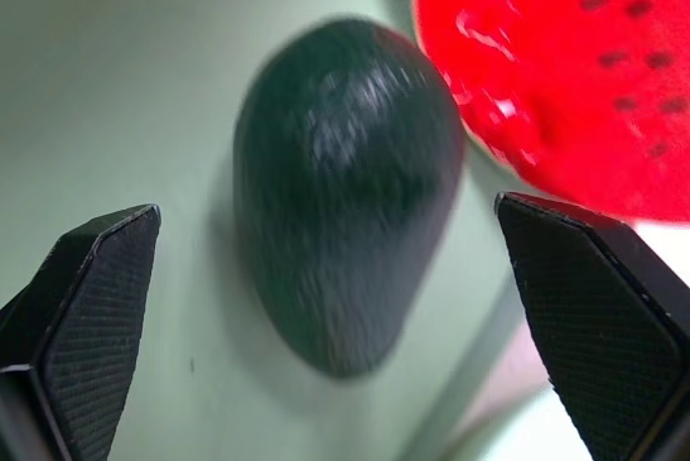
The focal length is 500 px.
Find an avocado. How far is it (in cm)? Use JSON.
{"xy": [345, 210], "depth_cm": 9.7}
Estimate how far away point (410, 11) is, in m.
0.174
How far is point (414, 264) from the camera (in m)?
0.111
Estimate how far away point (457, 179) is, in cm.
11.2
